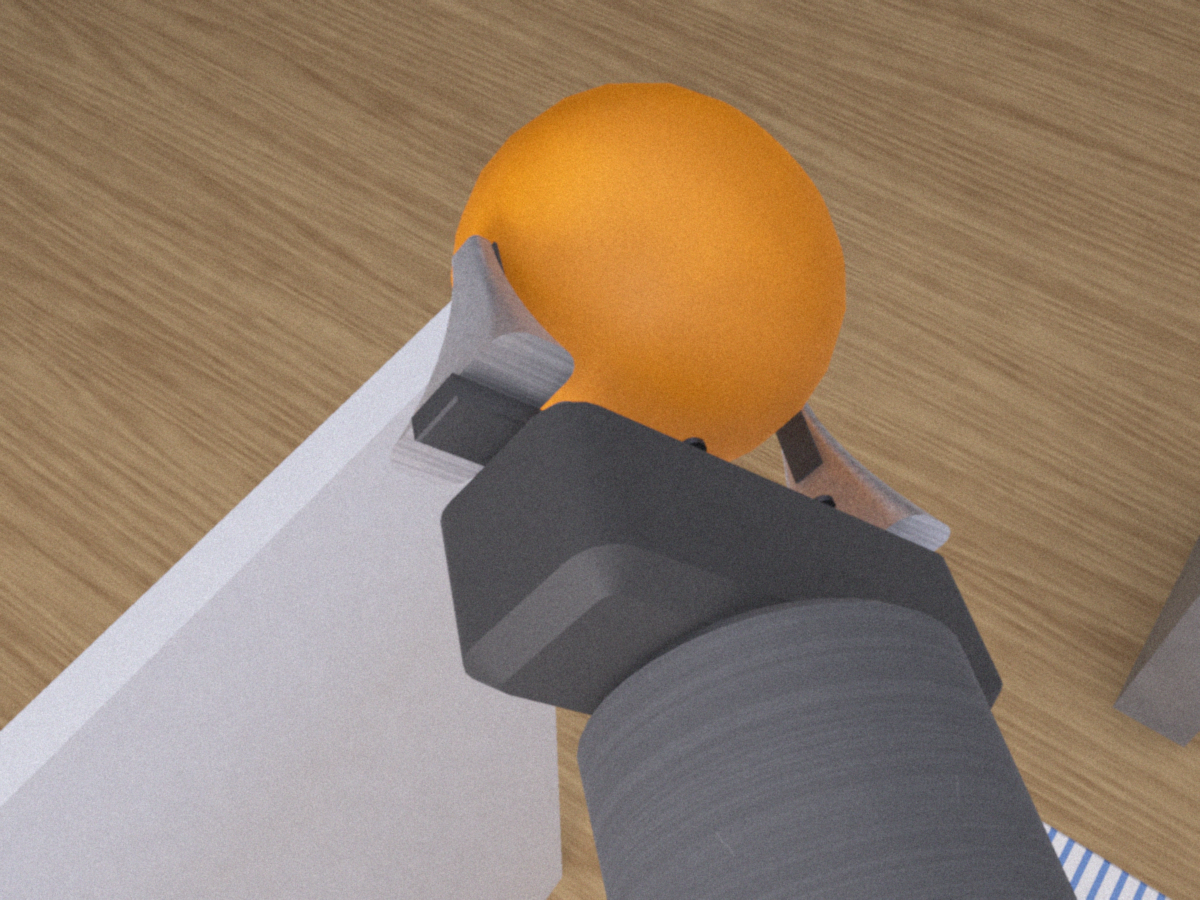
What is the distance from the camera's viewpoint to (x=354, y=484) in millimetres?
497

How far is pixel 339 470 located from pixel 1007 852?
1.157ft

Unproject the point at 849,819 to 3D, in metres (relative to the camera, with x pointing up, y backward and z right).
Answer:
(-0.047, -0.165, 0.032)

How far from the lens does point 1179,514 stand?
4.655 feet

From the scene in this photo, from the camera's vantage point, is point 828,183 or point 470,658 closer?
point 470,658

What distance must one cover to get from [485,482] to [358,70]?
5.809 ft

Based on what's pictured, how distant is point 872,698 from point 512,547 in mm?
56

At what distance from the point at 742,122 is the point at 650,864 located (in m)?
0.148

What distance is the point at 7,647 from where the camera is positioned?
130.9 centimetres

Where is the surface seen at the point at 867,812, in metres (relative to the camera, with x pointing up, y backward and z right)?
(-0.046, -0.165, 0.034)

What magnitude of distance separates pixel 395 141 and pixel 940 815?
169.7cm

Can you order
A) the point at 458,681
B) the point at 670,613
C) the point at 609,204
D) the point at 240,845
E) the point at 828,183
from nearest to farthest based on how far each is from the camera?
the point at 670,613 < the point at 609,204 < the point at 240,845 < the point at 458,681 < the point at 828,183

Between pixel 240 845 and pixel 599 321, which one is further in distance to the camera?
pixel 240 845

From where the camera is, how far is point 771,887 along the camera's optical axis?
16.2 centimetres

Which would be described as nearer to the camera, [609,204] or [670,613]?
[670,613]

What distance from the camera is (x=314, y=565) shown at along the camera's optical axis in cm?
50.1

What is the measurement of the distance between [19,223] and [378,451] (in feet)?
4.495

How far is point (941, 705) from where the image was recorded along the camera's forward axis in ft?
0.591

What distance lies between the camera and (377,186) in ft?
5.617

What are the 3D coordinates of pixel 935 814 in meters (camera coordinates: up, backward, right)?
(-0.047, -0.166, 0.043)

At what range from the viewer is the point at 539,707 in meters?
0.854

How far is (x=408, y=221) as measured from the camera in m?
1.674

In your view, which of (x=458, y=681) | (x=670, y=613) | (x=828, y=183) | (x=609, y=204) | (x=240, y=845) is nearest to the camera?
(x=670, y=613)
